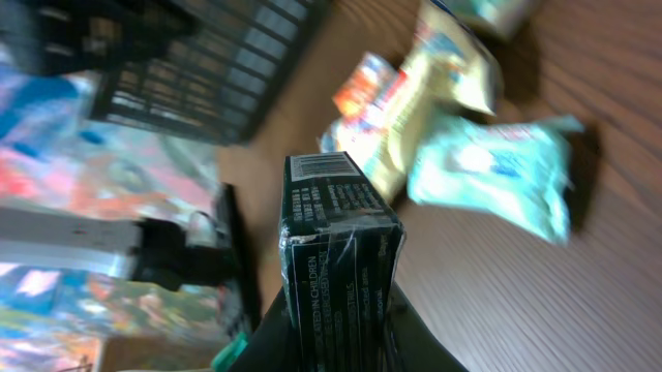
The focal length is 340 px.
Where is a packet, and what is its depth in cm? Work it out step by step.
Location: (490, 169)
Endpoints: (416, 161), (567, 180)
Size in the image = sqrt((567 - 416)**2 + (180 - 161)**2) = 152 px
True size ~ 10.6 cm
Distance from the camera = focal length * true size / size in the image = 340 * 10.6 / 152 = 23.7 cm
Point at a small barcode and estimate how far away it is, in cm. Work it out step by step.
Location: (329, 164)
Endpoints: (291, 169), (351, 163)
Size in the image = sqrt((351 - 291)**2 + (169 - 163)**2) = 60 px
True size ~ 1.8 cm
Distance from the camera = focal length * true size / size in the image = 340 * 1.8 / 60 = 10.2 cm
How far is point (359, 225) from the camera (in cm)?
6.2
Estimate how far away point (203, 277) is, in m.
0.49
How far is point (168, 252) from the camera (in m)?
0.47
